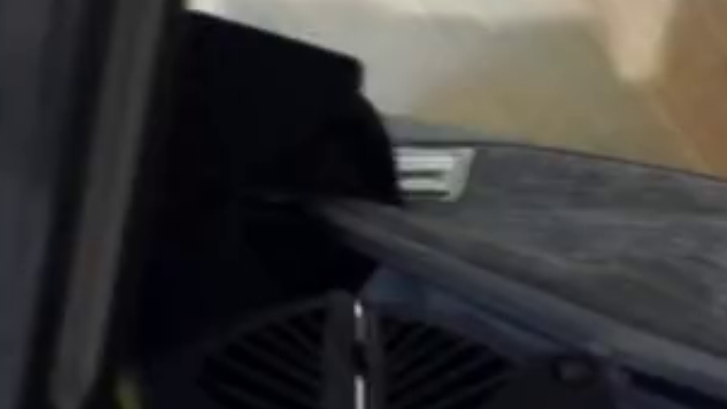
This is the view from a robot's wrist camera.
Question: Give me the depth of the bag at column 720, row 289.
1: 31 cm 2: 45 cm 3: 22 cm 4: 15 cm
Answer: 3: 22 cm

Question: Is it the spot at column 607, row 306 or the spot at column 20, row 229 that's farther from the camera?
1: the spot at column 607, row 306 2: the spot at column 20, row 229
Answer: 1: the spot at column 607, row 306

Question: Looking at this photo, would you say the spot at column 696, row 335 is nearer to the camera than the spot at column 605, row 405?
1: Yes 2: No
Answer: 2: No

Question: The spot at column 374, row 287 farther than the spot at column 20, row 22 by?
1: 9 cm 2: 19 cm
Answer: 2: 19 cm

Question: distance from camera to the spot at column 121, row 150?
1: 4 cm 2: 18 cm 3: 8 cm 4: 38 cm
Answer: 3: 8 cm

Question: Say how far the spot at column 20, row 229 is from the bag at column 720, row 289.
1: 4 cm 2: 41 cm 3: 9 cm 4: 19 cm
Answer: 4: 19 cm

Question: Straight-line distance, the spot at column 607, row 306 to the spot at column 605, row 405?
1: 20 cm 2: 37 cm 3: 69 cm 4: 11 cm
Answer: 4: 11 cm

